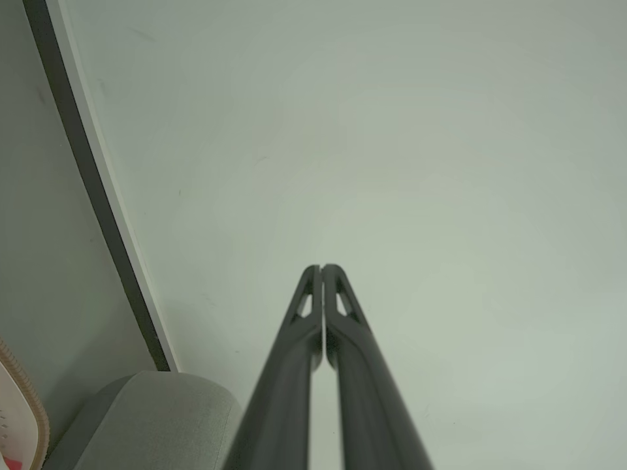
- the surface at (145, 390) distance to camera (centimetres): 61.1
- d(the surface at (60, 352), the surface at (559, 235)) (centimetres): 104.4
- nearer to lens (the surface at (608, 148) / the surface at (4, 131)): surface at (4, 131)
- camera range to the surface at (482, 266) (centimetres): 71.6
- camera depth of the surface at (559, 235) (centimetres): 66.6
